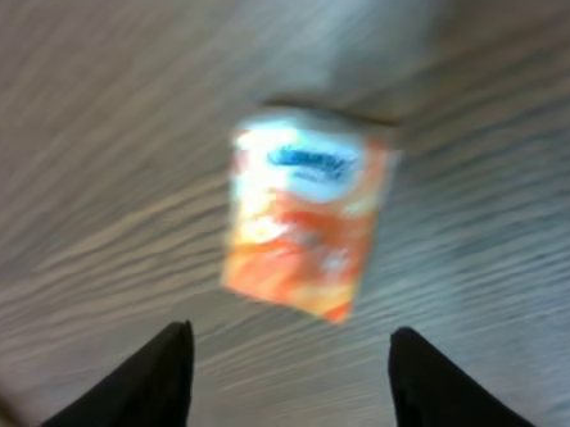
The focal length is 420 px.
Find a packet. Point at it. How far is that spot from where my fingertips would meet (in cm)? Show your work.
Where the fingertips would meet: at (292, 347), depth ≈ 9.5 cm
Packet: at (306, 212), depth ≈ 14.2 cm
Forward = object depth - fingertip depth = 14.2 - 9.5 = 4.7 cm
Right of the fingertips ≈ 0.5 cm
Down from the fingertips ≈ -2.9 cm
Total distance = √(forward² + right² + down²) = √(4.7² + 0.5² + (-2.9)²) = 5.5 cm
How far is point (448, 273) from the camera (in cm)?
17.2
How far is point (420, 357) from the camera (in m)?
0.07
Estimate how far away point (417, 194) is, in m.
0.16
